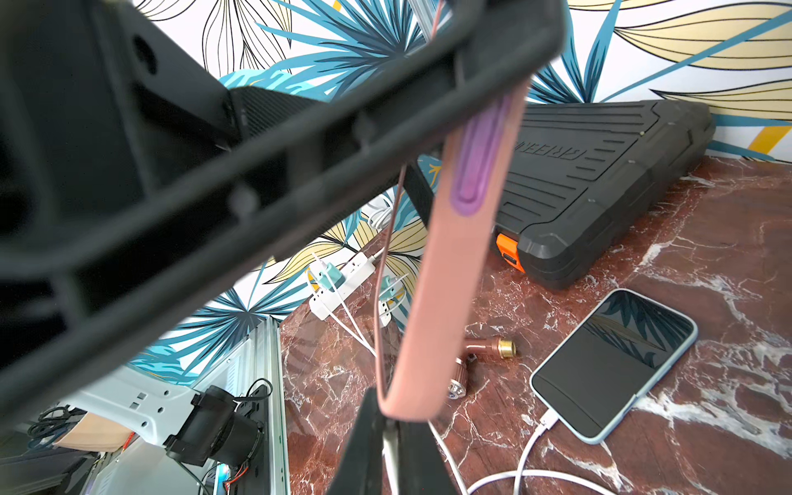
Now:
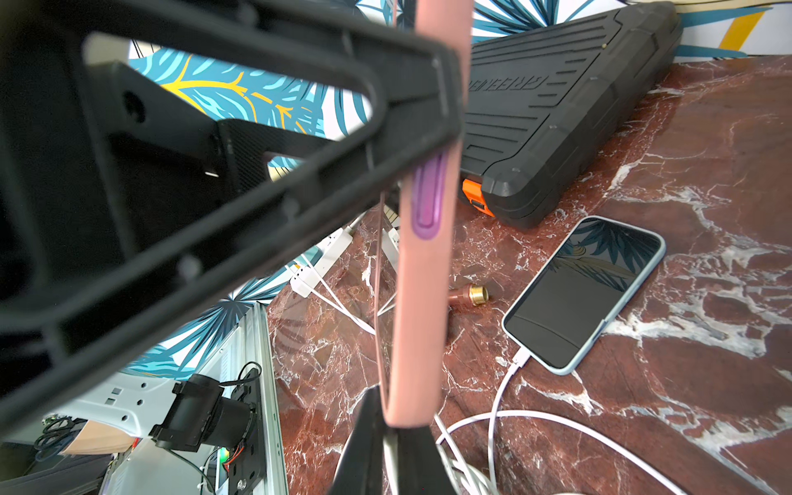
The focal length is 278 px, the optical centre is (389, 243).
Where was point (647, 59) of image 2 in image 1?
[681, 151]
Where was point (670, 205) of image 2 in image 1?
[702, 291]
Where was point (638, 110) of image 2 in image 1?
[669, 193]
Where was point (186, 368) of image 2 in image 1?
[190, 374]
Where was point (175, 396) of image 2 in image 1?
[192, 408]
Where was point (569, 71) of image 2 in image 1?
[607, 150]
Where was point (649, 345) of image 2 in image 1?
[681, 428]
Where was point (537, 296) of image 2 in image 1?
[566, 359]
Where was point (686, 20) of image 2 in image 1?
[719, 120]
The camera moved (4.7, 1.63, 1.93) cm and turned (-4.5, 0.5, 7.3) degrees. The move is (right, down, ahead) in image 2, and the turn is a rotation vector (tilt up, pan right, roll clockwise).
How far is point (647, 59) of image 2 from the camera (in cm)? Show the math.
Same point in image 1: (681, 151)
Lens distortion: small, but non-square pixels can throw off triangulation
Depth by eye ≈ 30.2 cm
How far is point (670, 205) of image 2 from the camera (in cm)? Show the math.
Same point in image 1: (702, 291)
Lens distortion: small
With the camera's turn undone = (702, 291) rotated by (4.5, -0.5, -7.3) degrees = (697, 229)
Parallax in x = 697 - 670 = 27 px
Pixels from centre = 697 - 389 = 308 px
Depth = (focal length × move right - pixels from centre × move ahead) / parallax = (278 × 4.7 - 308 × 1.93) / 27 = (1306.6 - 594.44) / 27 = 712.16 / 27 = 26.4 cm
